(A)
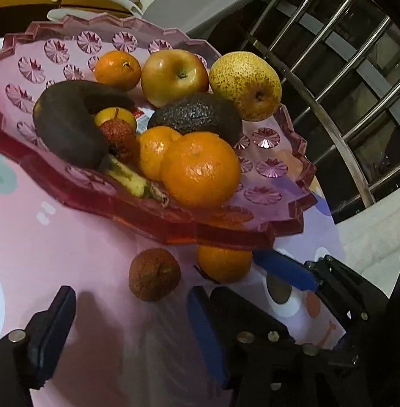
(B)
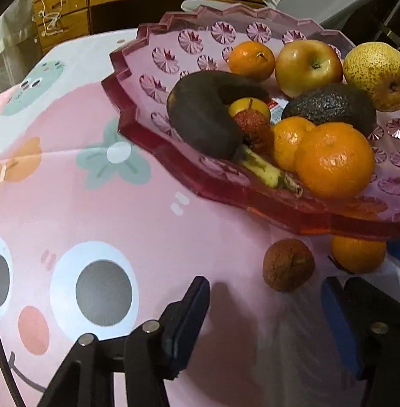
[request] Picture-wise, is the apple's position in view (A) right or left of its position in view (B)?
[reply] left
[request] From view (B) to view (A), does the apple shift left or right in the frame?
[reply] left
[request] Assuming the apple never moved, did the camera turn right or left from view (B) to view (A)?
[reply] right
